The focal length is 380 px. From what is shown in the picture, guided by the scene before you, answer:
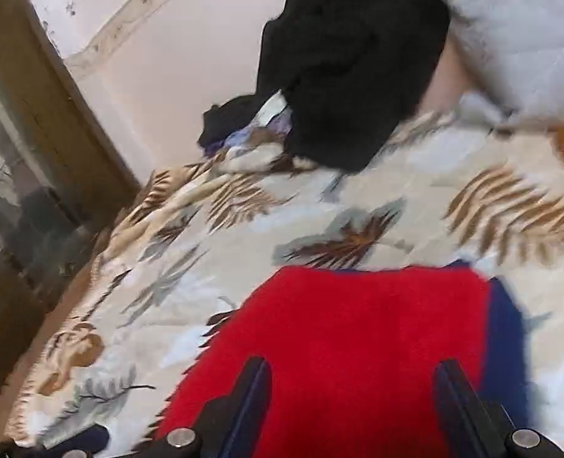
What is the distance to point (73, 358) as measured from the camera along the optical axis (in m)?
0.442

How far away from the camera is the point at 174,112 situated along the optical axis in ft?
3.860

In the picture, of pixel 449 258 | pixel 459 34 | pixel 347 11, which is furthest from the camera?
pixel 347 11

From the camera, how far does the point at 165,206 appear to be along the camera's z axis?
722mm

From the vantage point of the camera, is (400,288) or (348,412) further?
(400,288)

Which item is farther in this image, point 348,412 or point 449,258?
point 449,258

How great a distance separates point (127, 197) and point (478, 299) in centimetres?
130.2

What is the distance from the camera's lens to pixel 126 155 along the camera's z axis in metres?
1.286

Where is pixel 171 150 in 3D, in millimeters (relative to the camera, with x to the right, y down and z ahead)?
(-394, -278, 1286)

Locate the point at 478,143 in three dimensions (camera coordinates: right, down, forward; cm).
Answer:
(22.5, -10.5, 39.6)

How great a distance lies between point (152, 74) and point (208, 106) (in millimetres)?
235

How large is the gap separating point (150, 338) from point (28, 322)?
2.687 ft

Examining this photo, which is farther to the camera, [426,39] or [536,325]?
[426,39]

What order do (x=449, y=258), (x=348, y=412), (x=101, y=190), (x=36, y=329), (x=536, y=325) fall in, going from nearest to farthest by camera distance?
(x=348, y=412)
(x=536, y=325)
(x=449, y=258)
(x=36, y=329)
(x=101, y=190)

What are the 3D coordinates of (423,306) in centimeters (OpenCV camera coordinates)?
(7.5, 4.1, 19.0)

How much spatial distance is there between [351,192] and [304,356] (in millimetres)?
287

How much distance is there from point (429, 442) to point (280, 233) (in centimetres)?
33.9

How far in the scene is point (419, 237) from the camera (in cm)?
32.6

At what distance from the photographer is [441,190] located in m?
0.366

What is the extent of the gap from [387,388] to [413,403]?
0.016 metres

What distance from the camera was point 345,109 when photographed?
534 mm

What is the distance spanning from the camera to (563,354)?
169mm

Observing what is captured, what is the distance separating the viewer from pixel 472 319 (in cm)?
16.8
